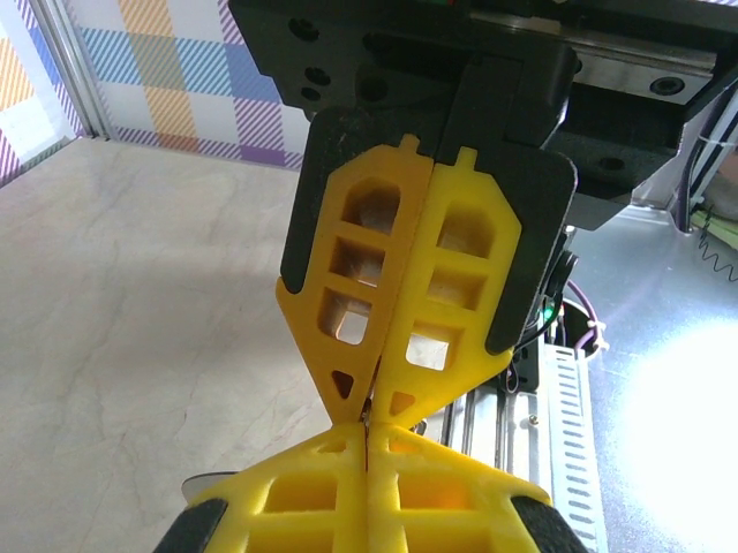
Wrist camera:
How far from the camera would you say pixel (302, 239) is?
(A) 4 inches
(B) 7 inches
A
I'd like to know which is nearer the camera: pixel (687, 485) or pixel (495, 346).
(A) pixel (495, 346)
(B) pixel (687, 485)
A
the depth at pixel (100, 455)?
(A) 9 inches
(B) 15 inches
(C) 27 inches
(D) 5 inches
B
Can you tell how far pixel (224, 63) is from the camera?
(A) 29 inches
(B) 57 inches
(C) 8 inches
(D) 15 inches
A
